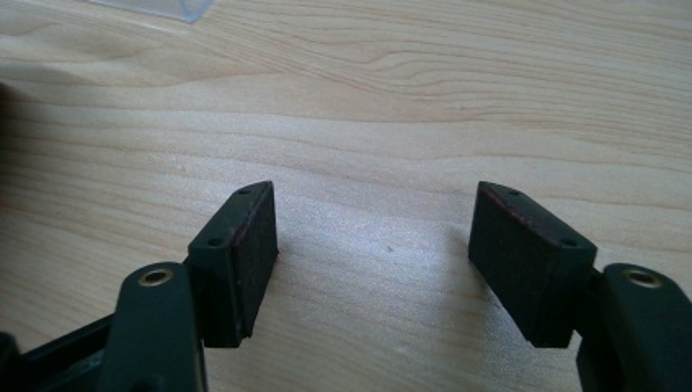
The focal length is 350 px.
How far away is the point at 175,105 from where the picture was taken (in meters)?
0.134

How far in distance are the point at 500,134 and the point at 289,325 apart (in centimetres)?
9.7

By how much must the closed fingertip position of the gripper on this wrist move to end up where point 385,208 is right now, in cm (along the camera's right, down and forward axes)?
(0.5, 0.0, 0.3)

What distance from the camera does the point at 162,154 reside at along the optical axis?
0.123 metres

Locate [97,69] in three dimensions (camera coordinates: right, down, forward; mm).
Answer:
(-101, -52, 143)

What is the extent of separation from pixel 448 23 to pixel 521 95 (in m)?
0.049

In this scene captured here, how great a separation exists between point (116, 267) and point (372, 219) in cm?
7.8

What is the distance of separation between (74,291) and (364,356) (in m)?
0.085

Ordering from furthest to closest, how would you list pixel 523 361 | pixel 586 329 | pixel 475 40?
pixel 475 40 > pixel 523 361 > pixel 586 329

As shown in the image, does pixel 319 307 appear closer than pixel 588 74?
Yes

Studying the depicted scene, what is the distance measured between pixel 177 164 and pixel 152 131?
0.019m

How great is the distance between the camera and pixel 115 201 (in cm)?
11.4

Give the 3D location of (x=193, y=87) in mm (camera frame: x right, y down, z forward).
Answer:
(-59, -43, 138)

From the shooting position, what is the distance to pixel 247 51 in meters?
0.148

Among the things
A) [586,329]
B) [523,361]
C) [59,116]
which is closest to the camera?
[586,329]

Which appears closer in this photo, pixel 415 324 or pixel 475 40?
pixel 415 324

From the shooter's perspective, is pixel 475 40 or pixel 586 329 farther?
pixel 475 40

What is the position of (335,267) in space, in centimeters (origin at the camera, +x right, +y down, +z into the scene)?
(-0.2, 2.1, 10.3)

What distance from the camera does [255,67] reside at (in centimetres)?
14.3

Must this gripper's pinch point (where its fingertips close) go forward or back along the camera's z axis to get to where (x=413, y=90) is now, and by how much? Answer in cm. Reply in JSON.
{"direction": "forward", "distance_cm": 2.7}

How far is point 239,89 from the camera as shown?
0.138 m

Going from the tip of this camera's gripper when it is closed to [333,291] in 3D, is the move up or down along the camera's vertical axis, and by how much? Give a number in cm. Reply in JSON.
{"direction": "down", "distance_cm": 2.4}

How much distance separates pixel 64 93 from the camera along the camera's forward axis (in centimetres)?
13.7

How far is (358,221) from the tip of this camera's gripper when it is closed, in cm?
0.6

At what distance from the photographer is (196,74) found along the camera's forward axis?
0.142 meters

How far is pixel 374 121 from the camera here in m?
0.130
